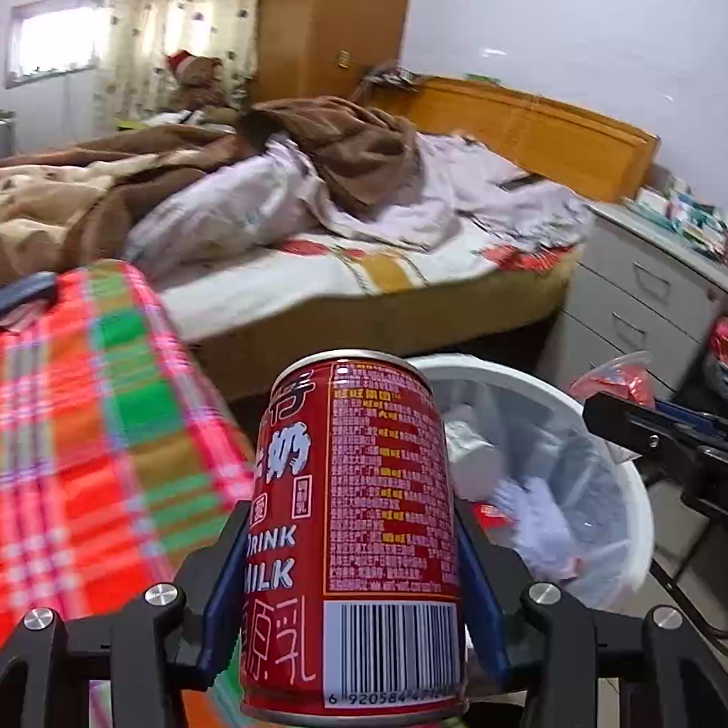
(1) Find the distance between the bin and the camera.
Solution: about 0.268 m
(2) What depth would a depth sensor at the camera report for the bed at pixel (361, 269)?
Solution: about 0.751 m
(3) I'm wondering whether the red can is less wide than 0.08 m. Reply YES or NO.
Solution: YES
